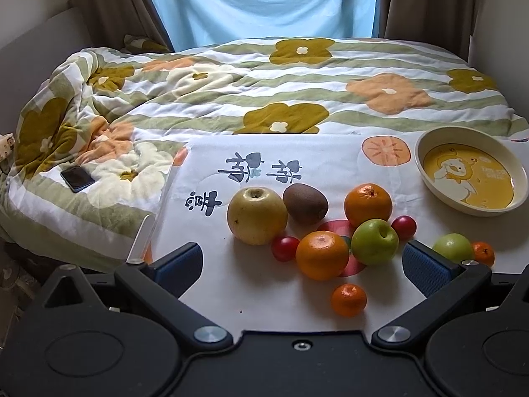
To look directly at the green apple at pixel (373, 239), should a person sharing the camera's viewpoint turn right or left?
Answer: right
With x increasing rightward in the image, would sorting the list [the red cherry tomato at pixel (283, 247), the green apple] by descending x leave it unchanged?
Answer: no
